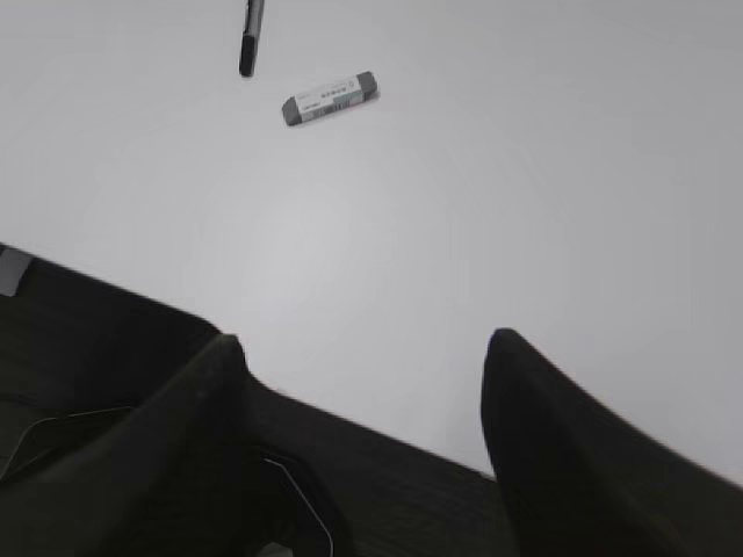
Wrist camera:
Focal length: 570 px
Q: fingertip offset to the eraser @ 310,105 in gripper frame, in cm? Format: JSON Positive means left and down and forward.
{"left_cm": 3.2, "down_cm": -0.9, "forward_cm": 28.1}
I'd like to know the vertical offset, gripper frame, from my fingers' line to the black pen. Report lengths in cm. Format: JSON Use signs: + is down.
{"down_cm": -3.5}
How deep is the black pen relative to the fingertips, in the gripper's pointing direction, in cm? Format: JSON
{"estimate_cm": 31.5}
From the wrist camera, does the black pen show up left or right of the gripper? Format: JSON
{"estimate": "left"}
